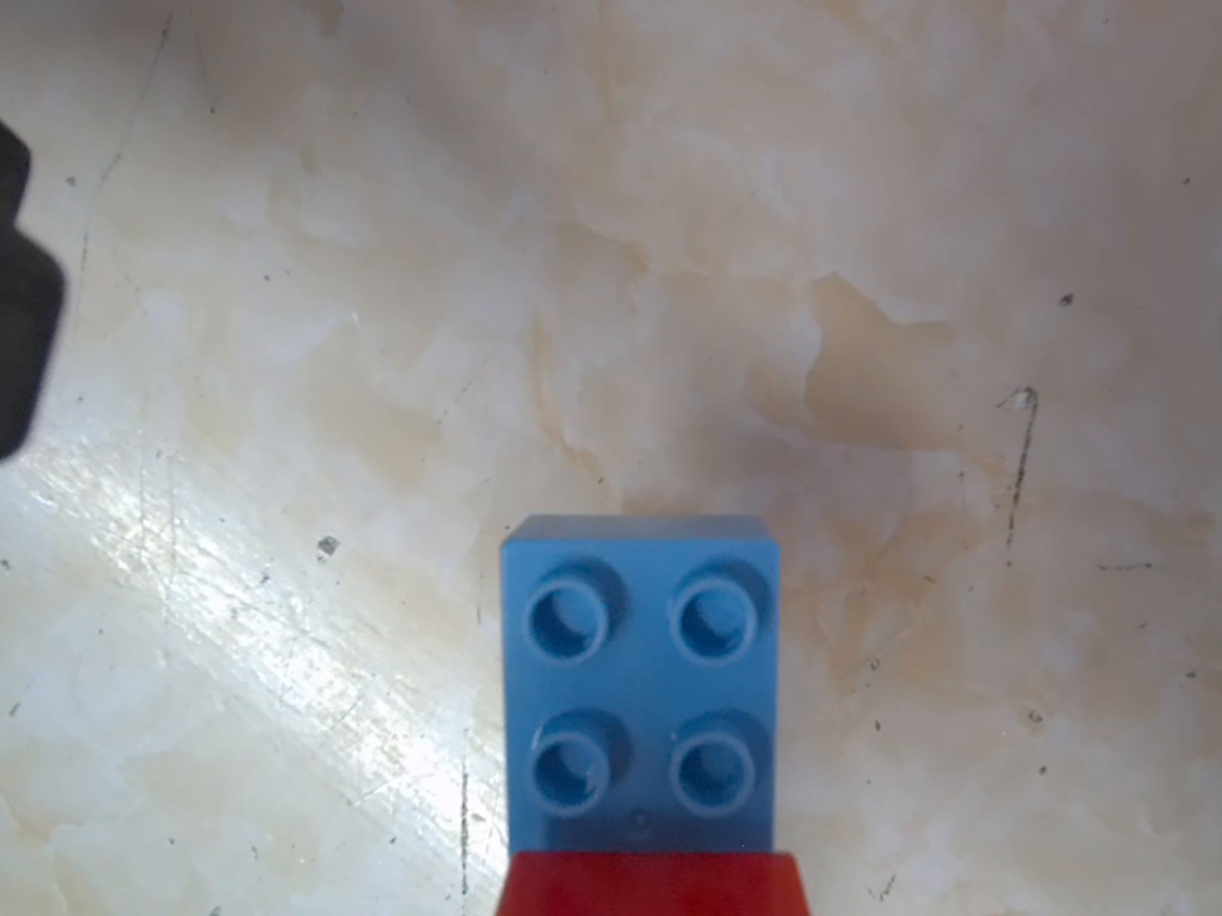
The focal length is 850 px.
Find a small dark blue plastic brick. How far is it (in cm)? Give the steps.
Position in the image: (636, 600)
Edge pixels: (505, 683), (776, 683)
Size in pixels = 776 - 505 = 271 px
Real size ≈ 3.0 cm
Distance from the camera = focal length · real size / size in pixels = 850 · 3.0 / 271 = 9.4 cm
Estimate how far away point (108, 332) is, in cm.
15.9
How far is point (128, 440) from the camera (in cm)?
16.2
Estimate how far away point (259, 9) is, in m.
0.154
